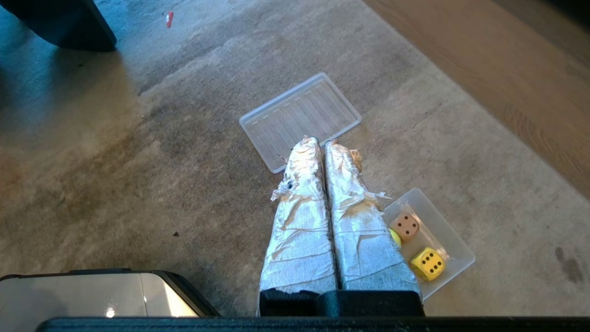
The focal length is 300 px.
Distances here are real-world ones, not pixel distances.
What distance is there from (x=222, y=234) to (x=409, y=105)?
22.60 inches

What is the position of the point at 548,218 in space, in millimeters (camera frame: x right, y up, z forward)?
(578, -111, 652)

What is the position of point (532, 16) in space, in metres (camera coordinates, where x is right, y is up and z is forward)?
(0.719, 0.456, 0.863)

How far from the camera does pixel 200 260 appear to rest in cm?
66.4

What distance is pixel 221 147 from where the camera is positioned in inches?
29.85

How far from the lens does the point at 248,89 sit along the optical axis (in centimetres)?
81.8

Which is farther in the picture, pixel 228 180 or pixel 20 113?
pixel 20 113

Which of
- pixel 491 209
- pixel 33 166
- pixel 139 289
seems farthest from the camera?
pixel 33 166

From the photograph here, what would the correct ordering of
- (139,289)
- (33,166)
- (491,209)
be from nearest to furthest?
(139,289) → (491,209) → (33,166)

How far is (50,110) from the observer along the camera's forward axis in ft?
2.73

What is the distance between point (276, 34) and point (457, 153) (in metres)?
0.61

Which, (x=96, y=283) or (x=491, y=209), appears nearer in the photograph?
(x=96, y=283)

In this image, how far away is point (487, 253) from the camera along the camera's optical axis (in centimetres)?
63.3

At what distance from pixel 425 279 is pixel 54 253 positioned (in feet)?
2.74

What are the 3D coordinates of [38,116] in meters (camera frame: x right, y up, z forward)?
(-0.718, 0.149, 0.828)

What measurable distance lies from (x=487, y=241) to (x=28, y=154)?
116.4cm

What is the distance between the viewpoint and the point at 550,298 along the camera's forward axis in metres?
0.60

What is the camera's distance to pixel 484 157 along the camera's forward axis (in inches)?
27.97

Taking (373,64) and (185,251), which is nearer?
(185,251)

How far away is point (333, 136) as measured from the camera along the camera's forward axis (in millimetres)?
741

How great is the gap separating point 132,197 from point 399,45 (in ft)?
2.73

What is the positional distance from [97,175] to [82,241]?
0.17m

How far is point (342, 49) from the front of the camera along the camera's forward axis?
0.85m
